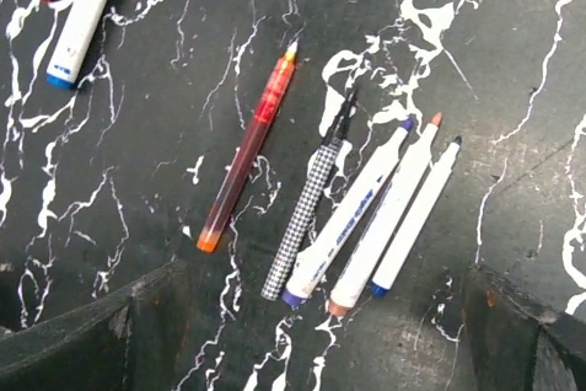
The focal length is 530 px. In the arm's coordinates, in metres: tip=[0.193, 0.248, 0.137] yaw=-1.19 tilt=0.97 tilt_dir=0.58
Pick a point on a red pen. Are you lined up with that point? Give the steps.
Red pen: pixel (247, 151)
Spot straight below the gripper: (398, 264)
Error right in the image ≈ -0.079 m
Error up in the image ≈ 0.060 m
Image right, in the arm's axes = (cos(yaw), sin(yaw)) = (cos(-1.19), sin(-1.19)) = (0.372, -0.928)
Image up, in the arm's axes = (-sin(yaw), cos(yaw)) = (0.928, 0.372)
Move = error right · image right + error up · image up = -0.079 · (0.372, -0.928) + 0.060 · (0.928, 0.372) = (0.026, 0.096) m
Goal = tip + move = (0.193, 0.248) + (0.026, 0.096) = (0.219, 0.344) m
Distance to move = √(0.026² + 0.096²) = 0.099 m
Lined up (within 0.02 m)? 0.099 ≥ 0.02, so no
